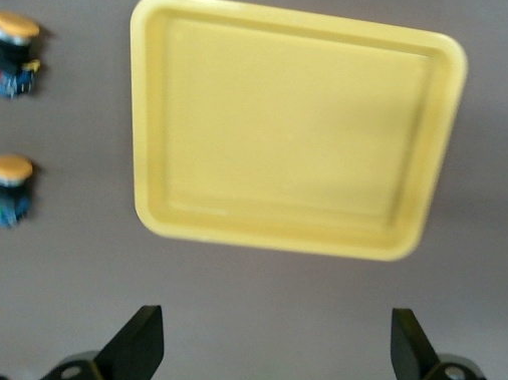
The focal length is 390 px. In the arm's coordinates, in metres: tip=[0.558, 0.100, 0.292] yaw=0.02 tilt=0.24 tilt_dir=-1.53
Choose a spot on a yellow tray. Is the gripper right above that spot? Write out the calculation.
Yellow tray: at (292, 128)
Where the gripper would land: (293, 137)
Error right in the picture ≈ -0.001 m
Error up in the picture ≈ 0.010 m
Picture right, in the arm's axes = (cos(yaw), sin(yaw)) = (cos(0.02), sin(0.02)) = (1.000, 0.020)
Picture up, in the arm's axes = (-sin(yaw), cos(yaw)) = (-0.020, 1.000)
Move = error right · picture right + error up · picture up = -0.001 · (1.000, 0.020) + 0.010 · (-0.020, 1.000) = (-0.001, 0.010) m
Target = tip + move = (0.558, 0.100) + (-0.001, 0.010) = (0.557, 0.110) m
Distance to move = √((-0.001)² + 0.010²) = 0.010 m
Lined up (within 0.02 m)? 0.010 < 0.02, so yes
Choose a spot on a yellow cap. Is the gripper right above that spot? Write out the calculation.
Yellow cap: at (7, 166)
Where the gripper would land: (293, 137)
Error right in the picture ≈ -0.319 m
Error up in the picture ≈ -0.023 m
Picture right, in the arm's axes = (cos(yaw), sin(yaw)) = (cos(0.02), sin(0.02)) = (1.000, 0.020)
Picture up, in the arm's axes = (-sin(yaw), cos(yaw)) = (-0.020, 1.000)
Move = error right · picture right + error up · picture up = -0.319 · (1.000, 0.020) + (-0.023) · (-0.020, 1.000) = (-0.319, -0.029) m
Target = tip + move = (0.558, 0.100) + (-0.319, -0.029) = (0.239, 0.071) m
Distance to move = √((-0.319)² + (-0.029)²) = 0.320 m
Lined up (within 0.02 m)? 0.320 ≥ 0.02, so no
